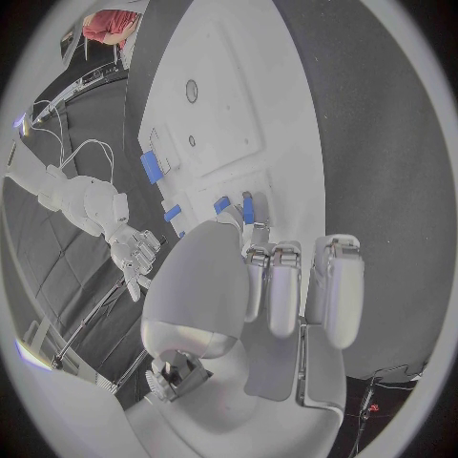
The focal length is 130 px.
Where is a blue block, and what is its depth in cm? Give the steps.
Position in the image: (155, 174)
Edges: (145, 152), (157, 180)
Size in pixels = sqrt((157 - 145)**2 + (180 - 152)**2) = 30 px
Actual size ~ 6.0 cm
Distance from the camera = focal length * actual size / size in pixels = 130 * 6.0 / 30 = 26.0 cm
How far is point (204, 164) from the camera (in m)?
0.158
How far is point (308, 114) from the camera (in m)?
0.071
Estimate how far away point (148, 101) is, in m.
0.177
